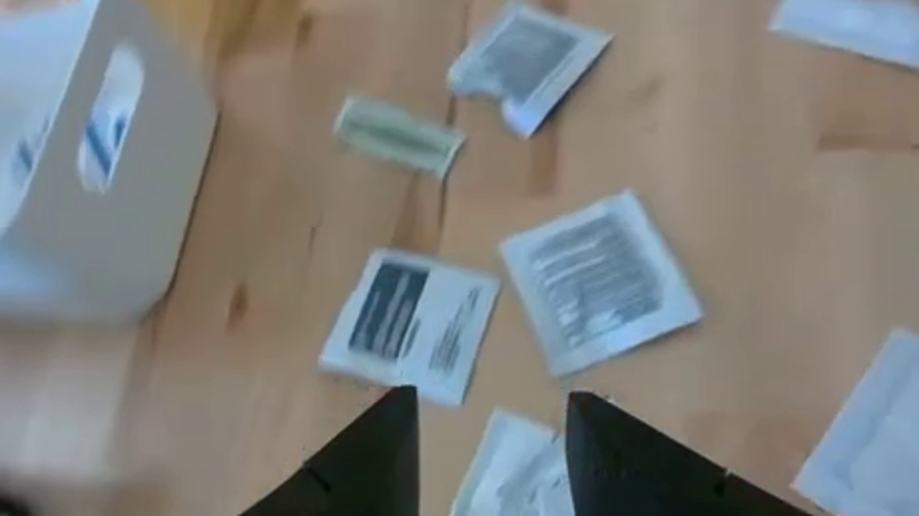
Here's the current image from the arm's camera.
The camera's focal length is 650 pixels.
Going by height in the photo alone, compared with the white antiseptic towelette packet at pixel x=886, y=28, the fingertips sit lower.
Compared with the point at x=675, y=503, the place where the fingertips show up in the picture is higher.
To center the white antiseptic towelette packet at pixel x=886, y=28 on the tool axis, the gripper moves 5.8 in to the right and 2.8 in up.
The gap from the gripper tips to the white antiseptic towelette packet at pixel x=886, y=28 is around 8.8 in.
